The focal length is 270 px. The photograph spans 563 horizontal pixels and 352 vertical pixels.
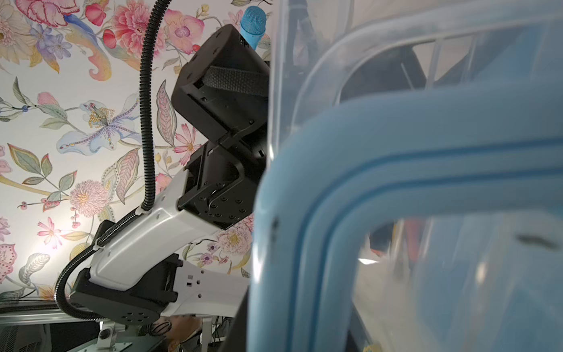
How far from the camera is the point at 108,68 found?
66.1 cm

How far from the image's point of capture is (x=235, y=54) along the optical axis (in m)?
0.18

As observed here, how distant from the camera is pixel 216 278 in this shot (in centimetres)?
43.2

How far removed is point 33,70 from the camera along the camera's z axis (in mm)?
639

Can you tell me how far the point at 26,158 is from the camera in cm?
70.0

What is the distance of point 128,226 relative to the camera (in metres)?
0.30

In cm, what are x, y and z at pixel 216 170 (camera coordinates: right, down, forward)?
(-5.5, -0.5, 23.5)

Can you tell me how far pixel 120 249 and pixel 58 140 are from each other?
1.918 ft

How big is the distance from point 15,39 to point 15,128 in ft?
0.66

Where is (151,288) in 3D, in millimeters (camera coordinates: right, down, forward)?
(-162, 129, 358)

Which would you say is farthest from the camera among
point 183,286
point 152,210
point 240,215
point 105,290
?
point 183,286

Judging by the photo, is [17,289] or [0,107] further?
[17,289]

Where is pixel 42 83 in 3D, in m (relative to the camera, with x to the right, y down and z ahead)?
(-0.582, -0.213, 0.651)

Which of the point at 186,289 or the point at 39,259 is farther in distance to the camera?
the point at 39,259

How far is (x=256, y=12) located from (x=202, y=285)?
0.42 meters

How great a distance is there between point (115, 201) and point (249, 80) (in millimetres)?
743

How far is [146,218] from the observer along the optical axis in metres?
0.29

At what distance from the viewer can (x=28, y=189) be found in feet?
2.38

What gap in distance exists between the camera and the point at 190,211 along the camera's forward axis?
25.8 cm

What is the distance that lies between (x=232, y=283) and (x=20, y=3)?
0.75 meters

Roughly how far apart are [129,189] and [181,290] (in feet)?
1.60

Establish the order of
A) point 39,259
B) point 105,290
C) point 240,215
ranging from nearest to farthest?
point 240,215
point 105,290
point 39,259

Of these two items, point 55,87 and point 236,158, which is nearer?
point 236,158
